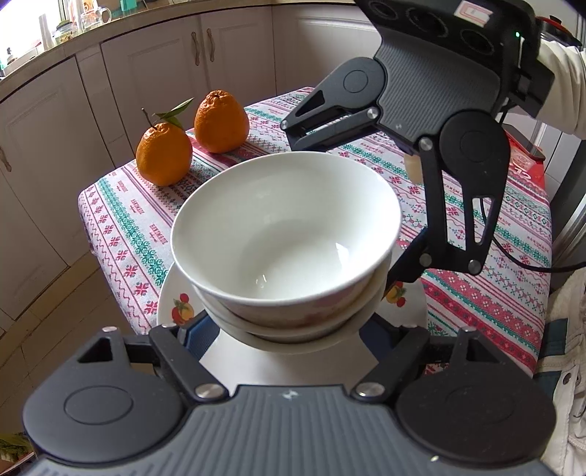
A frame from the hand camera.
Measured point to point, the surface at <82, 209> and the surface at <379, 219> are 0.404 m apart.
Measured point to point, the surface at <263, 188> and the surface at <263, 124> are 0.334 m apart.
Measured point to point, the surface at <257, 64> and the surface at <308, 323> are 1.251 m apart.
Comparing the surface at <263, 188> and the surface at <263, 124>, the smaller distance from the camera belongs to the surface at <263, 188>.
Relative to the camera, the surface at <308, 323> sits at a depth of 0.101 m.
Taking the surface at <379, 219> as the reference, the surface at <82, 209> is farther away by 0.190 m.
The surface at <485, 196> sits 0.110 m from the camera.
